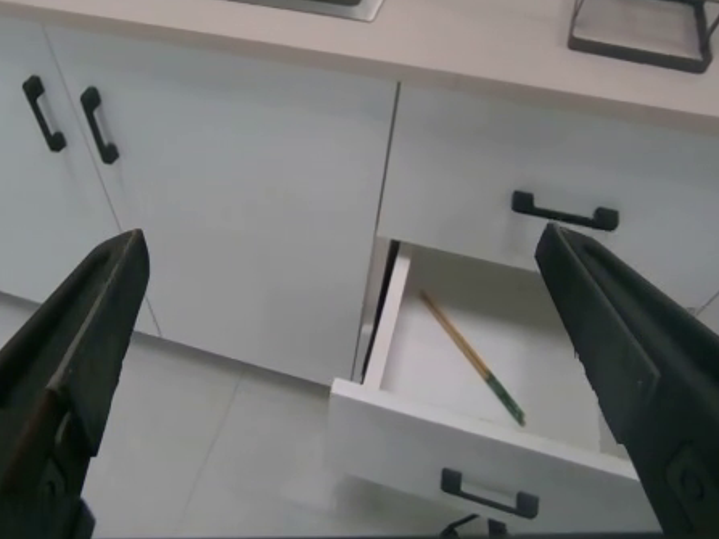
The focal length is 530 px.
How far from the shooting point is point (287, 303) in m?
0.83

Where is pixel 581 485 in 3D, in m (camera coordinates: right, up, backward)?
(0.221, -0.216, -0.557)

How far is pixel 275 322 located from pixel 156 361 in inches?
15.50

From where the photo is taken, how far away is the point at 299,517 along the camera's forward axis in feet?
3.17

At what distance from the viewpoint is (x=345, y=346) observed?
89.0cm

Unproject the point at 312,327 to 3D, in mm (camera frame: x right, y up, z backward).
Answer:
(-80, -94, -869)

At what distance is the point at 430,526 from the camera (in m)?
0.98

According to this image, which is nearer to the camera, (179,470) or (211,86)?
(211,86)

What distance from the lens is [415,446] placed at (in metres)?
0.58

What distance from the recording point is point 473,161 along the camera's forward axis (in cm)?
56.0

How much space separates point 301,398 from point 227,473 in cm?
20.8

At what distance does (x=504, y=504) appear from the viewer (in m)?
0.61

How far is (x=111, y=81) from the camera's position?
1.892 ft

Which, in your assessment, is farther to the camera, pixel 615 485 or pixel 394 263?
pixel 394 263

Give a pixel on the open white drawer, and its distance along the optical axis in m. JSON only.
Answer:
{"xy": [382, 335], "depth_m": 0.626}

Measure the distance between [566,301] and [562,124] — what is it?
1.408 ft

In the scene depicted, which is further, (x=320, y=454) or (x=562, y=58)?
(x=320, y=454)

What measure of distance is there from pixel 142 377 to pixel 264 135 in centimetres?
72.2
